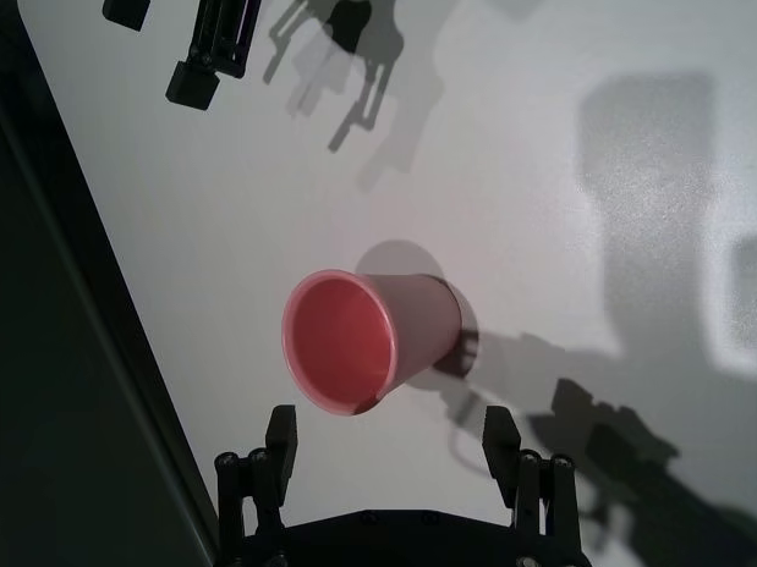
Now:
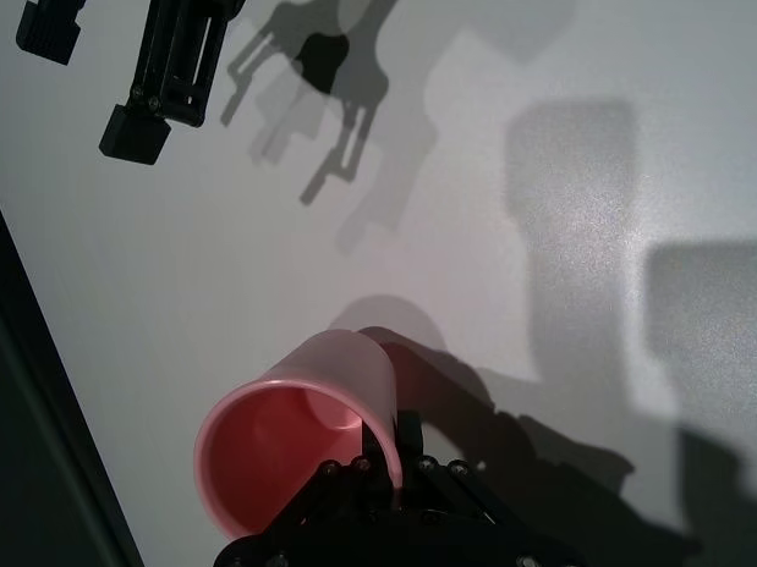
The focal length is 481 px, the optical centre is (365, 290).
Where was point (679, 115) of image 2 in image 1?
[645, 65]
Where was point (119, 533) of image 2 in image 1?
[175, 454]
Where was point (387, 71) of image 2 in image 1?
[402, 31]
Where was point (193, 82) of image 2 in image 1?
[237, 42]
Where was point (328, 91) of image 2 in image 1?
[353, 50]
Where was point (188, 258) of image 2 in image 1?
[235, 201]
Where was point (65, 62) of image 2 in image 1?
[138, 29]
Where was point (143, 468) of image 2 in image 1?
[196, 382]
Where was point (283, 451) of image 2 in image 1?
[303, 341]
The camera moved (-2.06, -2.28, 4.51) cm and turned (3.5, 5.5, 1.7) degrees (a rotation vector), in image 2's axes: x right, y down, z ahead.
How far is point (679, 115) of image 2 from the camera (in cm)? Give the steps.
Match in image 1: (645, 65)
Lens distortion: small
With the camera's turn undone = (645, 65) rotated by (-3.5, -5.5, -1.7) degrees = (574, 103)
Shift in x = 574 - 679 = -105 px
Pixels from centre = 574 - 365 = 209 px
Depth = (focal length * move right - pixels from centre * move ahead) / shift = (481 * (-2.06) - 209 * 4.51) / (-105) = (-990.86 - 942.59) / (-105) = -1933.45 / (-105) = 18.4 cm
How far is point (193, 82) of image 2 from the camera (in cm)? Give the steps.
Match in image 1: (237, 42)
Lens distortion: small
With the camera's turn undone = (237, 42) rotated by (-3.5, -5.5, -1.7) degrees = (184, 76)
Shift in x = 184 - 193 = -9 px, too small to triangulate
Estimated depth ~ 16.7 cm
